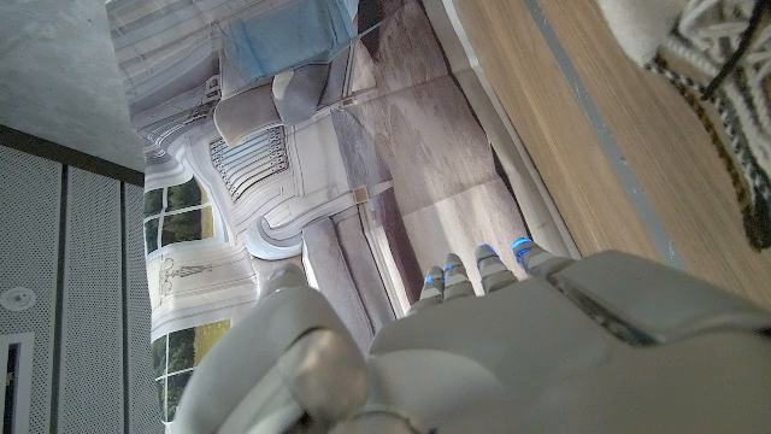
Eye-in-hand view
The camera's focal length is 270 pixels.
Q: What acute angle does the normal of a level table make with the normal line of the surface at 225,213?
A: about 62 deg
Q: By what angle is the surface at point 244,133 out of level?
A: about 87 deg
